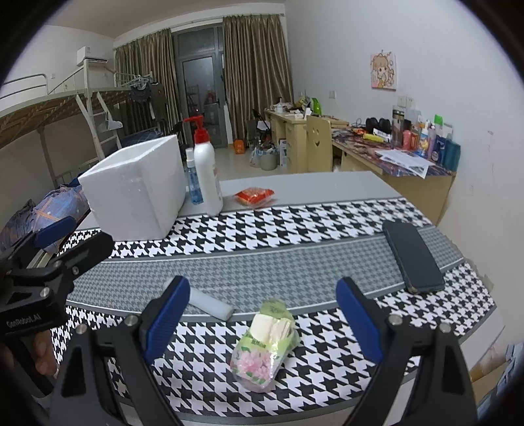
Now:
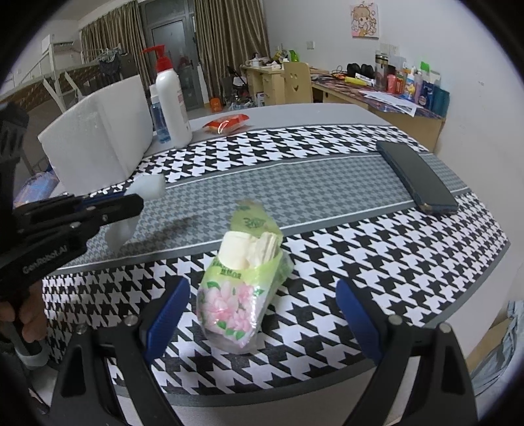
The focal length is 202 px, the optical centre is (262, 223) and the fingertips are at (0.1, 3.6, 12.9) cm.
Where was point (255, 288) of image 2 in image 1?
[274, 354]
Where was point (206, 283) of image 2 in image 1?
[241, 347]
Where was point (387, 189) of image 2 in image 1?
[383, 273]
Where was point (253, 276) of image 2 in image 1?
[274, 347]
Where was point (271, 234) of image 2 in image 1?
[287, 320]
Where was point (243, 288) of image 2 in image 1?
[266, 353]
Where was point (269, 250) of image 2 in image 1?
[285, 331]
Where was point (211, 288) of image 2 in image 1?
[244, 351]
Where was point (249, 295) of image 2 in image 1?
[270, 358]
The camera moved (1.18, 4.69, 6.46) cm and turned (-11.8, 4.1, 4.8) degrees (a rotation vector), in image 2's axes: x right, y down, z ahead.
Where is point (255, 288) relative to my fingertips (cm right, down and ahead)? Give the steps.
Match in image 1: (274, 354)
Lens distortion: too large to triangulate
Estimated depth ≈ 11.1 cm
Right of the camera = (x − centre x) × depth / focal length = (255 − 262) × 11.1 / 202 = -0.4 cm
Down from the camera = (y − centre y) × depth / focal length = (288 − 223) × 11.1 / 202 = 3.6 cm
Offset = (right, down, depth) − fingertips = (-0.4, 3.6, 11.1) − (0.1, 3.6, 12.9) = (-0.5, 0.0, -1.8) cm
Is that point where the fingertips would close? yes
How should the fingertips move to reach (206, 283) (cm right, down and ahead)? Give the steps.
Match in image 1: (241, 347)
Lens distortion: significant, but it mostly cancels in the depth
Corrected for the turn = (241, 347) rotated by (11.8, -4.1, -4.8) degrees = (237, 298)
Shift in x = 237 − 206 = 31 px
Pixels from centre = 237 − 262 = -25 px
Depth = (focal length × move right − pixels from centre × move ahead) / shift = (202 × 1.18 − (-25) × 6.46) / 31 = (238.36 − (-161.5)) / 31 = 399.86 / 31 = 12.9 cm
Right of the camera ≈ -3.8 cm
Down from the camera ≈ 4.1 cm
Offset = (right, down, depth) − fingertips = (-3.8, 4.1, 12.9) − (0.1, 3.6, 12.9) = (-3.9, 0.5, 0.0) cm
Is that point where the fingertips would close? maybe
